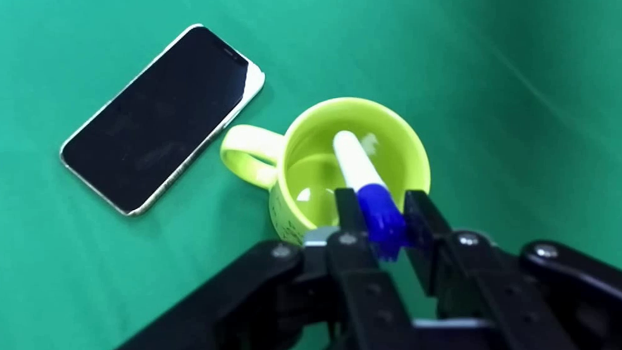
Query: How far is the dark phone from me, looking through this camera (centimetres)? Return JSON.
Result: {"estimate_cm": 33.0}
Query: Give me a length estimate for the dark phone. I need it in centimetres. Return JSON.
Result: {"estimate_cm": 14.6}
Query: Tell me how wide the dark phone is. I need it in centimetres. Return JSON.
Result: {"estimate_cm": 7.3}
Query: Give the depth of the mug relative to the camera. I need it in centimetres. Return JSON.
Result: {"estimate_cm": 25.2}
